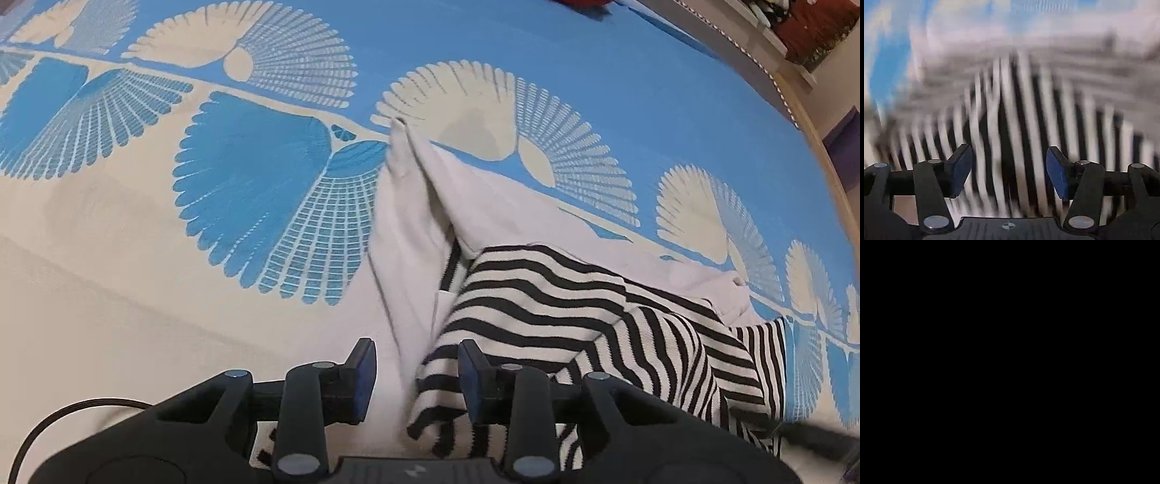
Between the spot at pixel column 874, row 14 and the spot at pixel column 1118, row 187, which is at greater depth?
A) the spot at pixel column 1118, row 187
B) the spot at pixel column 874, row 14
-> B
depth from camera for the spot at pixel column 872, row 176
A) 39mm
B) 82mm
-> B
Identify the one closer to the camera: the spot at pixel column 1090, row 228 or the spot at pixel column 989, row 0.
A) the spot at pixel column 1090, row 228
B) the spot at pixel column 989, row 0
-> A
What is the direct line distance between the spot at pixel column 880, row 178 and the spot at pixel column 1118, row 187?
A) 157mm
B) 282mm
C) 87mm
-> C
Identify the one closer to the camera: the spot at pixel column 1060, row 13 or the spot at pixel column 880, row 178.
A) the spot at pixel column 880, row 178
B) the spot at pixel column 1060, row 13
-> A
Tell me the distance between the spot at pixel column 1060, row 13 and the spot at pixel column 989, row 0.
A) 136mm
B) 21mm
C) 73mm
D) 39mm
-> A
